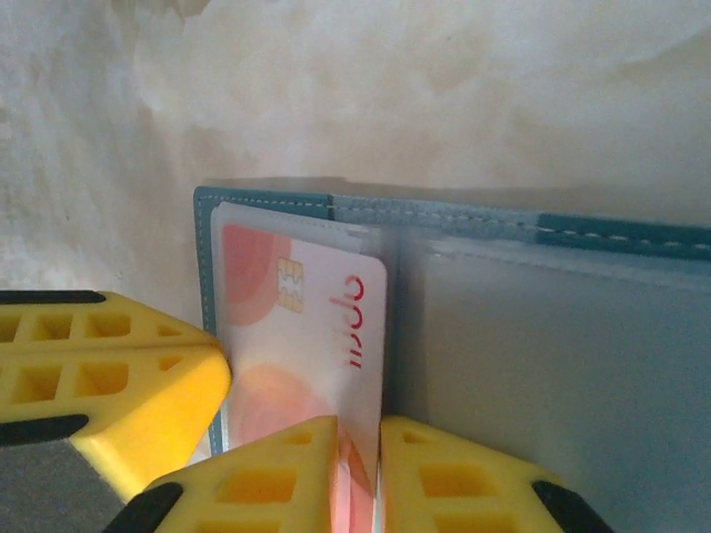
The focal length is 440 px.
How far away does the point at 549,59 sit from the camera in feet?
0.212

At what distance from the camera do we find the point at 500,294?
74mm

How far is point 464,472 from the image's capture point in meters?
0.071

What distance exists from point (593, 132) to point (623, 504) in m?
0.056

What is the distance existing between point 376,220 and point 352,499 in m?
0.060

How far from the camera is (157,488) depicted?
0.063 m

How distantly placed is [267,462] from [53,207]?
21.8cm

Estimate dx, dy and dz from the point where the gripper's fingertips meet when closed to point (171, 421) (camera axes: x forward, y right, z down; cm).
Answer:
(0.8, -4.4, 0.0)

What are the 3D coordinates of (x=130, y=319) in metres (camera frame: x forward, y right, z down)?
(0.115, -0.060, 0.013)

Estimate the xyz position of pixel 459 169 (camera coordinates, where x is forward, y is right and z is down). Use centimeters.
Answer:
(7.7, 1.8, -1.8)

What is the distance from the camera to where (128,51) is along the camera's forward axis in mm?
145

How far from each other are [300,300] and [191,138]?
0.224 ft

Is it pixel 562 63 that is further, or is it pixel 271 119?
pixel 271 119

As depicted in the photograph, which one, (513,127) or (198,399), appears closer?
(513,127)

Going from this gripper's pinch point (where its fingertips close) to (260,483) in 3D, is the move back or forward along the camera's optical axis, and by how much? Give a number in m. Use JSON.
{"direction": "back", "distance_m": 0.022}

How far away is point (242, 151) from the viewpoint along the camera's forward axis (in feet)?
0.379

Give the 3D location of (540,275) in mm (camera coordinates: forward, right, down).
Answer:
(69, 29, 1)

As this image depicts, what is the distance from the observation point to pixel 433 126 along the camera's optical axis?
3.11 inches

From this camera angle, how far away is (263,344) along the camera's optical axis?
108mm

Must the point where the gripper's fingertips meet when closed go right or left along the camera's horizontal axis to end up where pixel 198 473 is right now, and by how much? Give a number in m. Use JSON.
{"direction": "left", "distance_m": 0.025}

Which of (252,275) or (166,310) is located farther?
(166,310)

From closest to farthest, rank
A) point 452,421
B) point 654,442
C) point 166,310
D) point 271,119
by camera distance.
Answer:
point 654,442 < point 452,421 < point 271,119 < point 166,310

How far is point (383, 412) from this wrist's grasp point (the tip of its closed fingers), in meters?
0.008

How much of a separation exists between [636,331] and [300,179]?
0.074m

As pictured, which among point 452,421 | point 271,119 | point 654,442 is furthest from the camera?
point 271,119

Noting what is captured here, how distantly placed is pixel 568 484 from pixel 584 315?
2.9 centimetres

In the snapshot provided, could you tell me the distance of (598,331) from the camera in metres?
0.065
